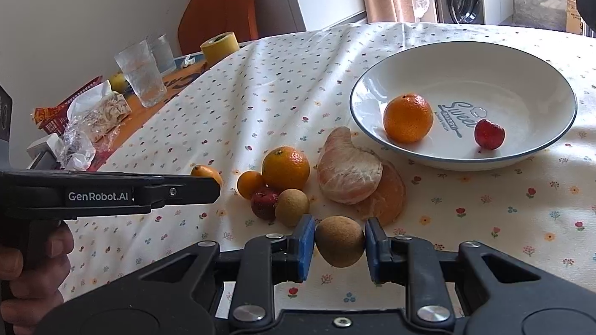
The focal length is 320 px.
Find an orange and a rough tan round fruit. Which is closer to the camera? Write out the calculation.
Orange: at (409, 117), depth ≈ 25.0 cm
Rough tan round fruit: at (338, 237), depth ≈ 12.1 cm
Depths: 12.1 < 25.0
Answer: rough tan round fruit
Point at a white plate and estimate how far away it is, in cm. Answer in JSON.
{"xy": [470, 82], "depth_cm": 31.6}
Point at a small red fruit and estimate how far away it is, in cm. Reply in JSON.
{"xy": [488, 134], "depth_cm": 22.7}
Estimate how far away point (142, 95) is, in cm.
52.6
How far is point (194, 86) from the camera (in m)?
0.516
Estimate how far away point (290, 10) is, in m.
1.070
